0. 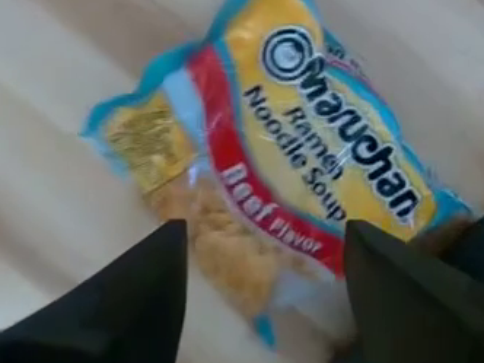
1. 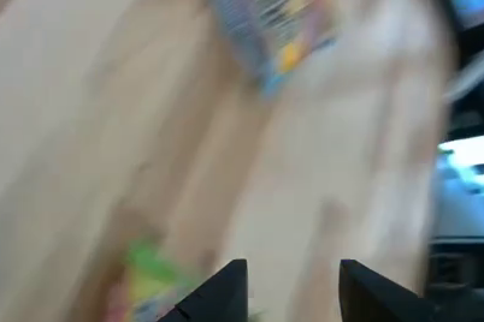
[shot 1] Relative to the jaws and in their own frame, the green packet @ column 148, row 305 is 3 inches left, 3 inches down and 3 inches forward.
